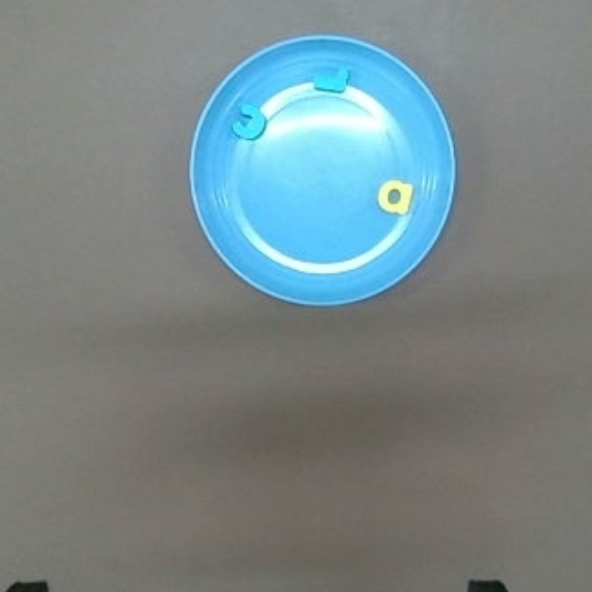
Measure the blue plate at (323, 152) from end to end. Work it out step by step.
Real size ≈ 19.8 cm
Edges: (323, 37), (323, 305)
Apparent size = 305 − 37 = 268 px
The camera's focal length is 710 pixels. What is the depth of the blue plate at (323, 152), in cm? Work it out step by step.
Depth = focal length × real size ÷ apparent size = 710 × 19.8 ÷ 268 = 52.5 cm
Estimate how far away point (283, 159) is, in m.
0.55
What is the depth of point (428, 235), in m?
0.54
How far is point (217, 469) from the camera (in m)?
0.61
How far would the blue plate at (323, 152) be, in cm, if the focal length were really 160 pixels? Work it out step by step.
Depth = focal length × real size ÷ apparent size = 160 × 19.8 ÷ 268 = 11.8 cm
